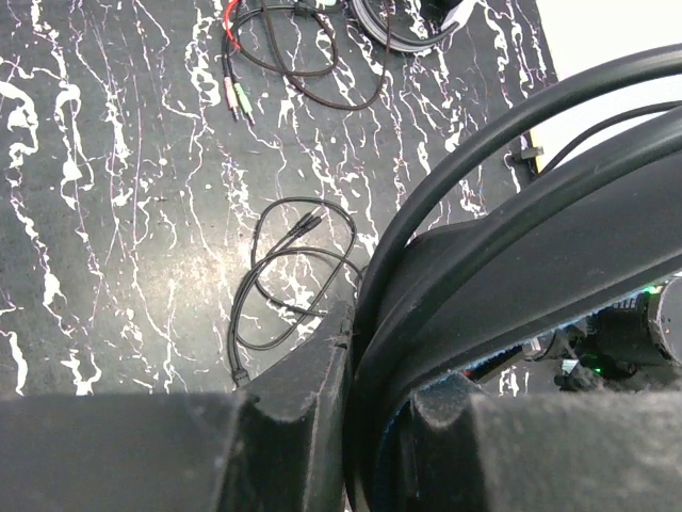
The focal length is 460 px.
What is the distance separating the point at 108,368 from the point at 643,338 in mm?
445

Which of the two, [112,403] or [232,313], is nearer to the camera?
[112,403]

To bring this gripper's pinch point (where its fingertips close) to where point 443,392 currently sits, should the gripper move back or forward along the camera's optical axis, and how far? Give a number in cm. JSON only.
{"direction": "back", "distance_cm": 7.0}

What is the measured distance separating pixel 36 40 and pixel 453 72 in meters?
0.480

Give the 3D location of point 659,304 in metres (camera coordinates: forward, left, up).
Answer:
(0.282, -0.207, -0.031)

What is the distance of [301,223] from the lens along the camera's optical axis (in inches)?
20.49

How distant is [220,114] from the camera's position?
1.661 feet

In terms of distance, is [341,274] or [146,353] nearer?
[146,353]

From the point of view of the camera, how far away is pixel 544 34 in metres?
0.710

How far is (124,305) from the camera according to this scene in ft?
1.468

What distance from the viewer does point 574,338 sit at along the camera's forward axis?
341 mm

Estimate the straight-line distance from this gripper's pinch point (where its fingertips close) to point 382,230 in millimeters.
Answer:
412

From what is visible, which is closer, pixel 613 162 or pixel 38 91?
pixel 613 162

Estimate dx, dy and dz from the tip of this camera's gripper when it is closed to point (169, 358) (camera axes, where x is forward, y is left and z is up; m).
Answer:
(0.306, 0.173, -0.080)

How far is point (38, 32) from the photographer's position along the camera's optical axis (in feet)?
1.493

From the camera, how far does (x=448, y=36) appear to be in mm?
588

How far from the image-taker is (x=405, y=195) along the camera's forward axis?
0.574m

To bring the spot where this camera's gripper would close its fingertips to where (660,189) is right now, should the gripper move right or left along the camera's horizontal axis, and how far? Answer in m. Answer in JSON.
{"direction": "right", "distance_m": 0.048}

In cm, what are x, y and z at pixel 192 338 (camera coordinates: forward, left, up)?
(46.4, 14.5, -8.1)

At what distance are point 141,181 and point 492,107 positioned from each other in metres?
0.473

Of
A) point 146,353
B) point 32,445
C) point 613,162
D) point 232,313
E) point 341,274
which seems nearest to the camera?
point 32,445

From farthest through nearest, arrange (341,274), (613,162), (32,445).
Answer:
(341,274) → (613,162) → (32,445)

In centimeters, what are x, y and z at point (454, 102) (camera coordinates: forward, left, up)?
(62.3, -15.7, 21.0)

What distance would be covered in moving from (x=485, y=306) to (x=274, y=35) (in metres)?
0.528

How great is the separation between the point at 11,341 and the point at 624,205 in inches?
18.87

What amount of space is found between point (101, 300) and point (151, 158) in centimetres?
14.6

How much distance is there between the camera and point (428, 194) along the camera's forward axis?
111 mm
